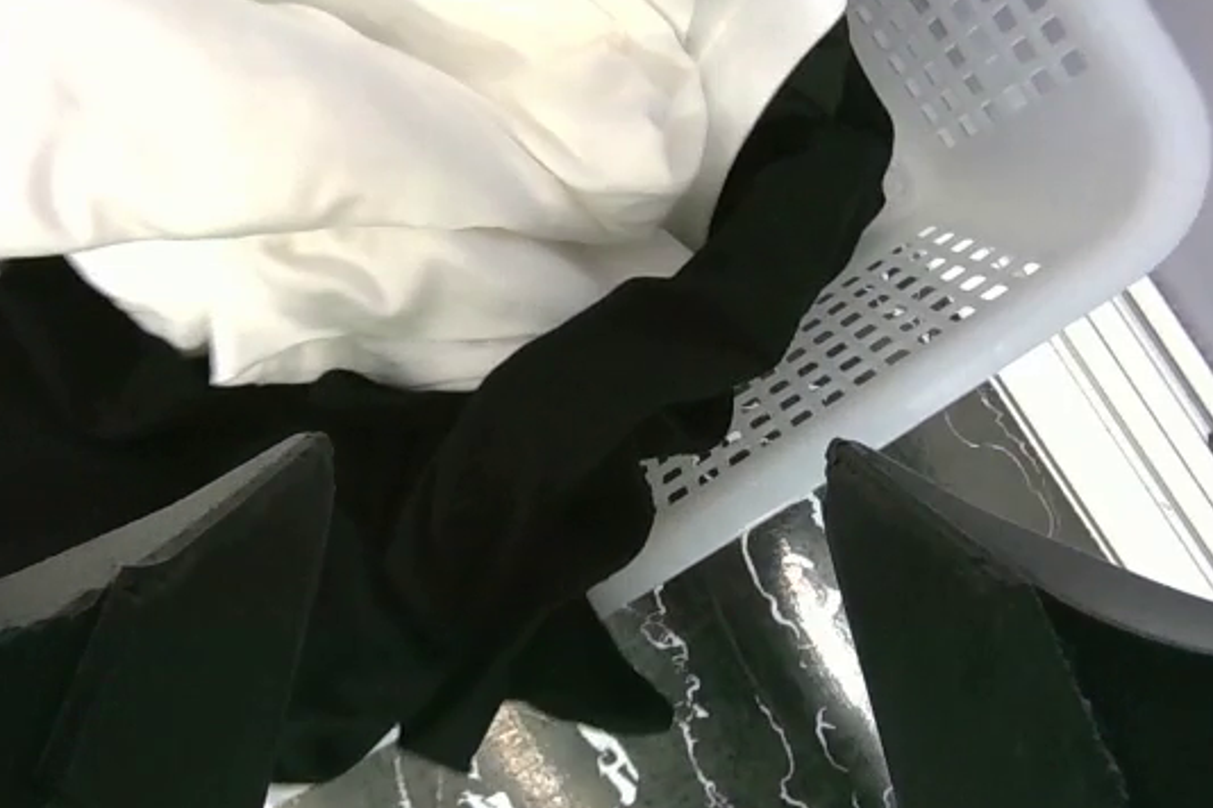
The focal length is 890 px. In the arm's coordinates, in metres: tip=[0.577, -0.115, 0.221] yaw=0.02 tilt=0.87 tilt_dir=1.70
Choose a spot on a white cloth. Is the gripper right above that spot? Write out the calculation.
White cloth: at (357, 78)
Spot straight below the gripper: (614, 422)
Offset right in the image ~ -0.063 m
Offset up in the image ~ 0.087 m
Image right, in the arm's axes = (cos(yaw), sin(yaw)) = (cos(0.02), sin(0.02)) = (1.000, 0.020)
Image up, in the arm's axes = (-sin(yaw), cos(yaw)) = (-0.020, 1.000)
Move = offset right * image right + offset up * image up = -0.063 * (1.000, 0.020) + 0.087 * (-0.020, 1.000) = (-0.065, 0.086) m
Goal = tip + move = (0.577, -0.115) + (-0.065, 0.086) = (0.512, -0.029) m
Distance to move = sqrt((-0.065)**2 + 0.086**2) = 0.108 m
Lined up (within 0.02 m)? 0.108 >= 0.02, so no
